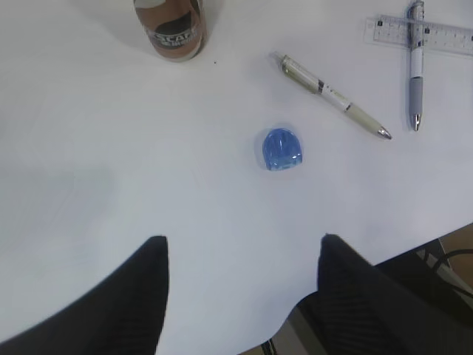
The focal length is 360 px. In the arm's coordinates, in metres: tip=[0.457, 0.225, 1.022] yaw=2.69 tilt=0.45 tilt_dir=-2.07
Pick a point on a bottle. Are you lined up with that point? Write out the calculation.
Bottle: at (173, 24)
Spot straight below the gripper: (235, 217)
Offset right in the image ≈ -0.053 m
Offset up in the image ≈ 0.162 m
Image right, in the arm's axes = (cos(yaw), sin(yaw)) = (cos(2.69), sin(2.69)) = (-0.900, 0.436)
Image up, in the arm's axes = (-sin(yaw), cos(yaw)) = (-0.436, -0.900)
Move = offset right * image right + offset up * image up = -0.053 * (-0.900, 0.436) + 0.162 * (-0.436, -0.900) = (-0.023, -0.169) m
Goal = tip + move = (0.457, 0.225) + (-0.023, -0.169) = (0.434, 0.056) m
Distance to move = sqrt((-0.023)^2 + (-0.169)^2) = 0.171 m
Lined up (within 0.02 m)? 0.171 >= 0.02, so no
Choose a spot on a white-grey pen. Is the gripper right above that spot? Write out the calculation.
White-grey pen: at (301, 75)
Spot straight below the gripper: (235, 217)
Offset right in the image ≈ 0.067 m
Offset up in the image ≈ 0.145 m
Image right, in the arm's axes = (cos(yaw), sin(yaw)) = (cos(2.69), sin(2.69)) = (-0.900, 0.436)
Image up, in the arm's axes = (-sin(yaw), cos(yaw)) = (-0.436, -0.900)
Move = offset right * image right + offset up * image up = 0.067 * (-0.900, 0.436) + 0.145 * (-0.436, -0.900) = (-0.124, -0.101) m
Goal = tip + move = (0.457, 0.225) + (-0.124, -0.101) = (0.333, 0.124) m
Distance to move = sqrt((-0.124)^2 + (-0.101)^2) = 0.160 m
Lined up (within 0.02 m)? 0.160 >= 0.02, so no
